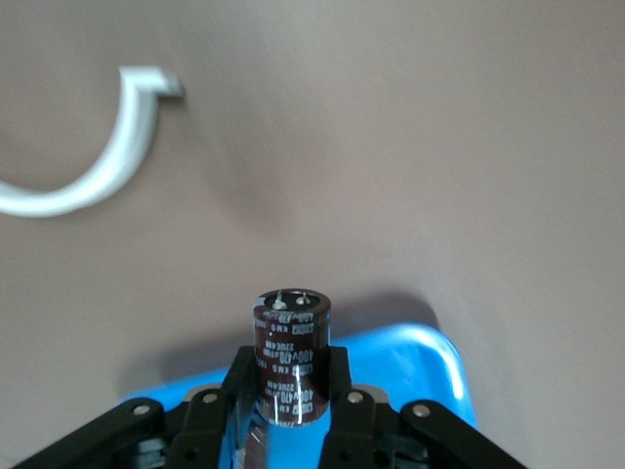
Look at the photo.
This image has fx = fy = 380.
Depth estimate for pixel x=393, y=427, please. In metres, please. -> 0.110
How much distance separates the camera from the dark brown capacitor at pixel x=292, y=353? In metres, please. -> 0.136
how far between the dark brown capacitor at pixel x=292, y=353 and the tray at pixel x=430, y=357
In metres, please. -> 0.170
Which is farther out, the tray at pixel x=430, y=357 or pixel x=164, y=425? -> tray at pixel x=430, y=357
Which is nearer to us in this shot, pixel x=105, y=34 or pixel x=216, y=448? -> pixel x=216, y=448
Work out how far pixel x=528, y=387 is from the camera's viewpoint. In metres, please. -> 0.295
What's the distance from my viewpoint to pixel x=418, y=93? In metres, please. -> 0.245
